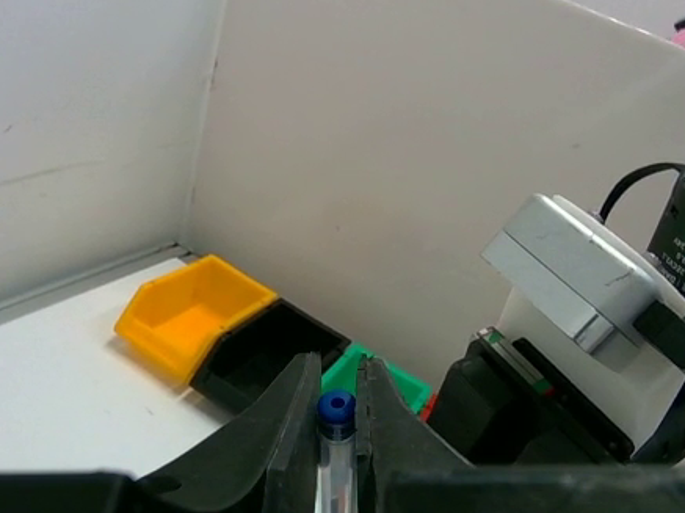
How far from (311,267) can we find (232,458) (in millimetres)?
911

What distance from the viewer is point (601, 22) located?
692mm

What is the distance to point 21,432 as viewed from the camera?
595 mm

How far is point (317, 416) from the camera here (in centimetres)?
11.7

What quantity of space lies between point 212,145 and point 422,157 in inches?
14.15

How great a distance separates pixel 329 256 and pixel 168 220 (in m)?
0.287

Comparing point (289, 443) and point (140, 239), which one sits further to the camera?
point (140, 239)

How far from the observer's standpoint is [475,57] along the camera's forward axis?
774 millimetres

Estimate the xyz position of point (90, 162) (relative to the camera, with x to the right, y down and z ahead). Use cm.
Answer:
(-33.5, -12.4, 83.4)

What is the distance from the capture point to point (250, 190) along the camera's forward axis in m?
1.004

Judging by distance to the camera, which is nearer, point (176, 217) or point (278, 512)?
point (278, 512)

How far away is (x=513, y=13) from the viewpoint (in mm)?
735

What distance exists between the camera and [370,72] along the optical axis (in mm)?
847

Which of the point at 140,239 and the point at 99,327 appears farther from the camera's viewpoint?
the point at 140,239

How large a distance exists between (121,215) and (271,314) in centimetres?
29.6

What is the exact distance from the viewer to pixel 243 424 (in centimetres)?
9.9

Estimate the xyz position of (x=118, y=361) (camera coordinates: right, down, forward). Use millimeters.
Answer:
(-261, 123, 716)
